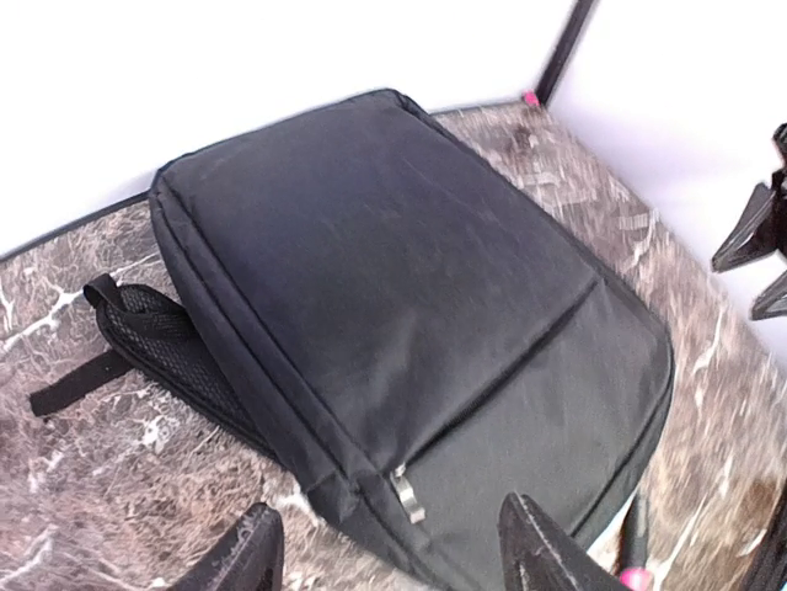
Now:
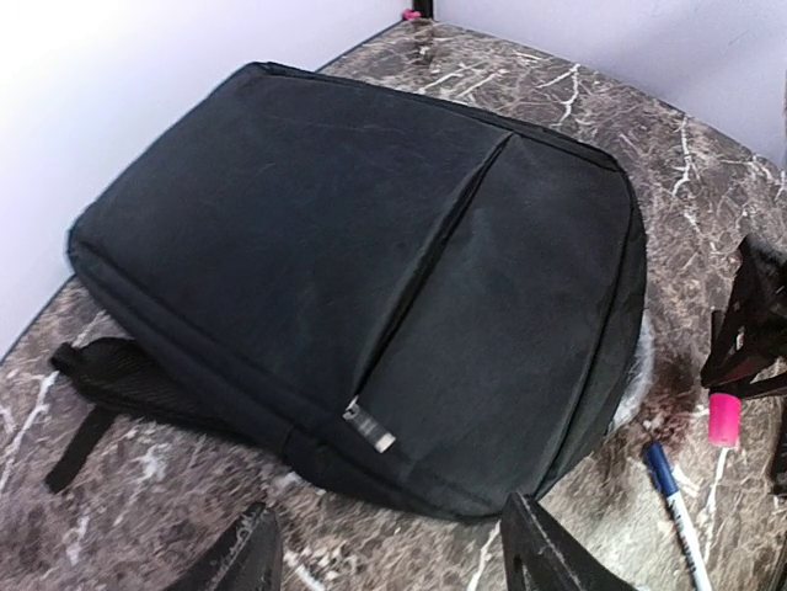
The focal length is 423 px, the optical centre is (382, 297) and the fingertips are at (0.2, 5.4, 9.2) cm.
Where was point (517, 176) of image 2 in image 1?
[595, 320]
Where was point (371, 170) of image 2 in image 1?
[487, 267]
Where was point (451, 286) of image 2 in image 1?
[517, 400]
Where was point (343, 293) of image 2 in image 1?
[429, 373]
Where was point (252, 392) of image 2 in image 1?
[307, 423]
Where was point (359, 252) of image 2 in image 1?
[454, 341]
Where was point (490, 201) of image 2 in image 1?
[570, 336]
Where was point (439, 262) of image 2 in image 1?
[515, 377]
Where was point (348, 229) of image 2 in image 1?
[451, 315]
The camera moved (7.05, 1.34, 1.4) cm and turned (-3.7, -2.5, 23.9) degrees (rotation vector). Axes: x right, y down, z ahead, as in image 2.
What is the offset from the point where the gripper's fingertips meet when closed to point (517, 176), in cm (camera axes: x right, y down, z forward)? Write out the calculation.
In image 1: (595, 320)
Lens distortion: too large to triangulate
Depth by eye ≈ 26.1 cm
Right of the camera ≈ 8.8 cm
Down from the camera ≈ -7.9 cm
Offset = (right, down, depth) − fingertips = (8.8, -7.9, 26.1) − (0.2, 5.4, 9.2) = (8.6, -13.3, 16.9) cm
If I closed now, would that point be between the fingertips? no
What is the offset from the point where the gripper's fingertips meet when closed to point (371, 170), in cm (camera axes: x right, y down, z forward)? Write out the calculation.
In image 1: (487, 267)
Lens distortion: small
With the camera's turn undone = (487, 267) rotated by (3.7, 2.5, -23.9) degrees = (480, 195)
Disparity in x = 480 − 371 = 109 px
Pixels from centre = 480 − 382 = 98 px
Depth = (focal length × move right − pixels from centre × move ahead) ÷ disparity = (423 × 7.05 − 98 × 1.4) ÷ 109 = (2982.15 − 137.2) ÷ 109 = 2844.95 ÷ 109 = 26.1 cm
Right of the camera ≈ -0.7 cm
Down from the camera ≈ -8.0 cm
Offset = (right, down, depth) − fingertips = (-0.7, -8.0, 26.1) − (0.2, 5.4, 9.2) = (-0.9, -13.4, 16.9) cm
If I closed now, would that point be between the fingertips? no
